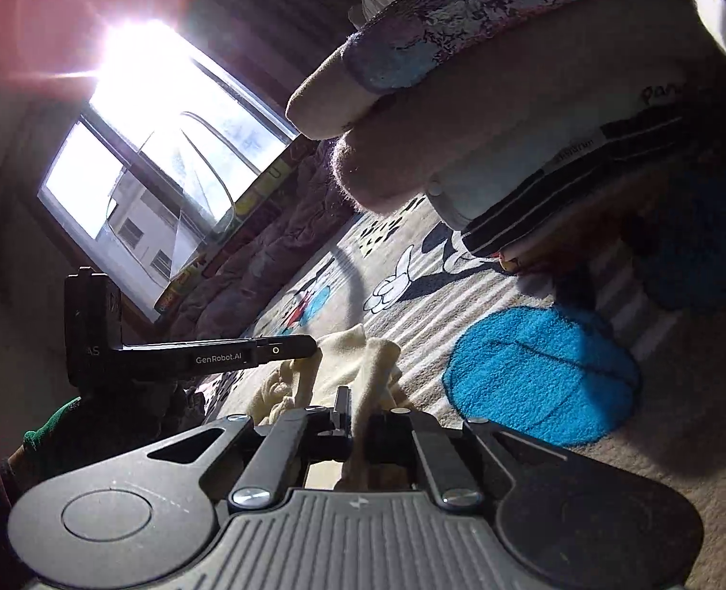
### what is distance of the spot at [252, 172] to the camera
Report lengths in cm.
156.8

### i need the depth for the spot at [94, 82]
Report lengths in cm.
134.5

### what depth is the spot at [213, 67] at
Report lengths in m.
1.435

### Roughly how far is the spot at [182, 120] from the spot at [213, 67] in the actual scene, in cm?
32.8

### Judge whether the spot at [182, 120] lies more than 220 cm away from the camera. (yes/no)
no

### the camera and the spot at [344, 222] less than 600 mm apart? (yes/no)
no

